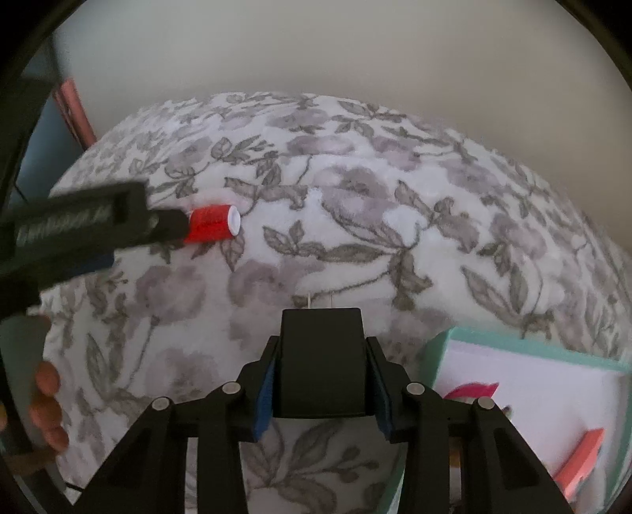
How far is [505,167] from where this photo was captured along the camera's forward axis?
0.21m

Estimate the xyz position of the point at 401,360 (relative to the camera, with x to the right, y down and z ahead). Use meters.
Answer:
(0.044, 0.044, 0.122)

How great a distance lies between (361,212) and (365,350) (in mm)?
101

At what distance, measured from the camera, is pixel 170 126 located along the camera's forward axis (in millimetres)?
284

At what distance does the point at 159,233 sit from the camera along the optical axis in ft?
0.31

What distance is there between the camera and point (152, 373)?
0.12 meters

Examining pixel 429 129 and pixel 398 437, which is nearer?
pixel 398 437

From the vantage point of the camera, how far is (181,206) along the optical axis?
17.2 centimetres

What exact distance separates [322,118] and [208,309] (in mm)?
244

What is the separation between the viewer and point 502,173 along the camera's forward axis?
199 mm

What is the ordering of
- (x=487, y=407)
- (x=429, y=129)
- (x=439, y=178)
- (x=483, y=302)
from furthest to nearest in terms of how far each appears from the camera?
1. (x=429, y=129)
2. (x=439, y=178)
3. (x=483, y=302)
4. (x=487, y=407)

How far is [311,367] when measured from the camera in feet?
0.31

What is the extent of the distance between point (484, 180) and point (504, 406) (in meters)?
0.21

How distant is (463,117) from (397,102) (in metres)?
0.10

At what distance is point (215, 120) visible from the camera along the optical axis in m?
0.27

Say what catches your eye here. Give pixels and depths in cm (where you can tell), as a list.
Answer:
- black block [322, 356]: 9.8 cm
- white floor [533, 380]
- pink-edged panel [75, 111]

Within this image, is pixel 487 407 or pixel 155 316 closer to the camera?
pixel 487 407

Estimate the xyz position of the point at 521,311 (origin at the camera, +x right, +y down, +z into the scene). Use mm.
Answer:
(141, 23, 127)
